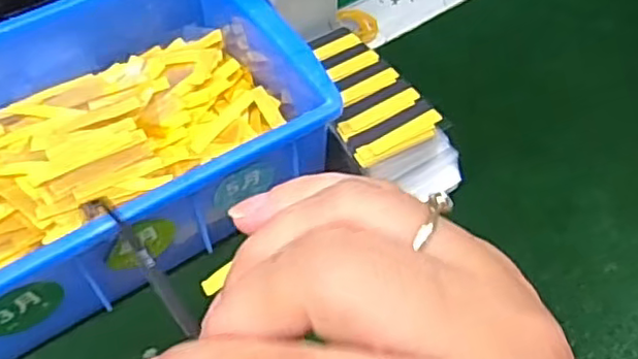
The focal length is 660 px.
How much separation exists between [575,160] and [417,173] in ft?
0.306

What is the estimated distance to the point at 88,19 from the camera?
0.335 metres

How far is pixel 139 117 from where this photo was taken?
328 millimetres

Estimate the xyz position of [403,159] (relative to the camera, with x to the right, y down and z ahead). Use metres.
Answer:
(0.039, -0.009, 0.298)

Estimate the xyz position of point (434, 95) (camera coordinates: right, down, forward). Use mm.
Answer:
(66, -48, 366)

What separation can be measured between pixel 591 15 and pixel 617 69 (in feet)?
0.173

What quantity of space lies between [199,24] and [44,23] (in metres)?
0.080

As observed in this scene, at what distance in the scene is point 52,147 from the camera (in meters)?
0.312

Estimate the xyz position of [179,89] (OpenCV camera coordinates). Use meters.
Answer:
(-0.070, -0.047, 0.339)

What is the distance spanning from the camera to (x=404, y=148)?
30.0cm

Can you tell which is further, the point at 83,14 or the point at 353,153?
the point at 83,14

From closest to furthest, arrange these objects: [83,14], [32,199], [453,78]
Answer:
[32,199], [83,14], [453,78]

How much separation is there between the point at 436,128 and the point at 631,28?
0.187m

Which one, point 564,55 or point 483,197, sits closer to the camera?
point 483,197

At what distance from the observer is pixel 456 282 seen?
0.130 metres

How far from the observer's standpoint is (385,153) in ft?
0.978

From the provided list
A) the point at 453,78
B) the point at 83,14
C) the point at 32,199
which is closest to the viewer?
the point at 32,199

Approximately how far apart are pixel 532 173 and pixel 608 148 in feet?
0.155

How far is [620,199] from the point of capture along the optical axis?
1.053 feet

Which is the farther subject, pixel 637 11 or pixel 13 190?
pixel 637 11

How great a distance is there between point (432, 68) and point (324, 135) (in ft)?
0.359

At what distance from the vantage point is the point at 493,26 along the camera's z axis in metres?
0.406

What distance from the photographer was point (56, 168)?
305 millimetres
